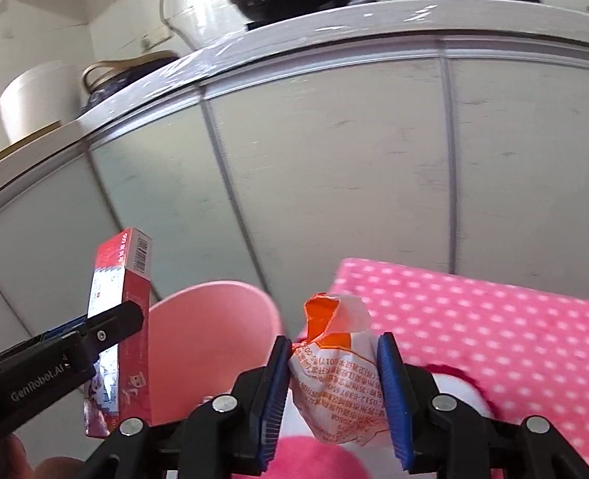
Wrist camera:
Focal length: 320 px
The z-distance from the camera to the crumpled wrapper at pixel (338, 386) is 4 inches.
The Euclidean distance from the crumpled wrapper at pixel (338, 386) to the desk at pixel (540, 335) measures 9 inches.
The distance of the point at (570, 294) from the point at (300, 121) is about 25 inches.
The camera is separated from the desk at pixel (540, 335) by 8 inches.
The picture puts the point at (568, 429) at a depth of 5 inches.
